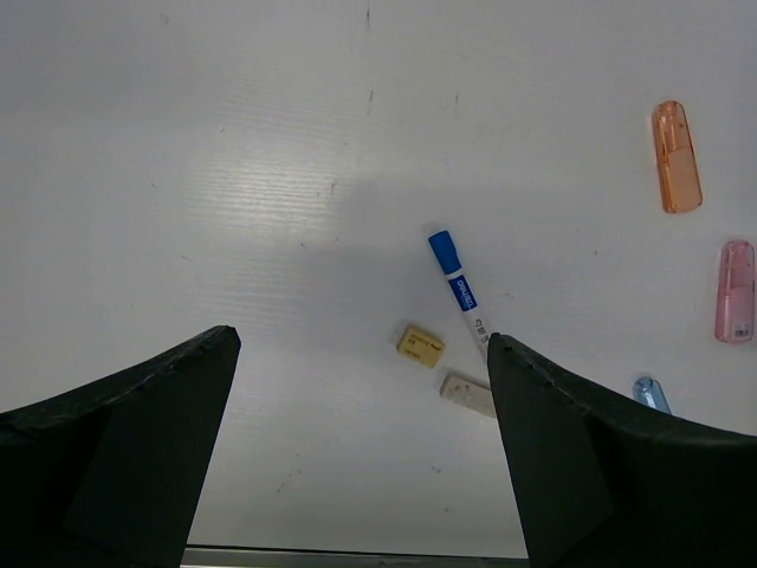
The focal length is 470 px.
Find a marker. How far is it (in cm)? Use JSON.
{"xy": [458, 288], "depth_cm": 35.7}
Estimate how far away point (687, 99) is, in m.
0.355
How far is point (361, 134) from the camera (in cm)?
34.4
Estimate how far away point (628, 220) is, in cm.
36.8
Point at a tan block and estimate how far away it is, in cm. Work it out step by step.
Location: (420, 344)
Opposite edges: (401, 336), (440, 356)
Apparent size = √((440 - 401)² + (356 - 336)²) = 44 px
Real size ≈ 3.5 cm
Depth = focal length × real size / apparent size = 470 × 3.5 / 44 = 37.4 cm
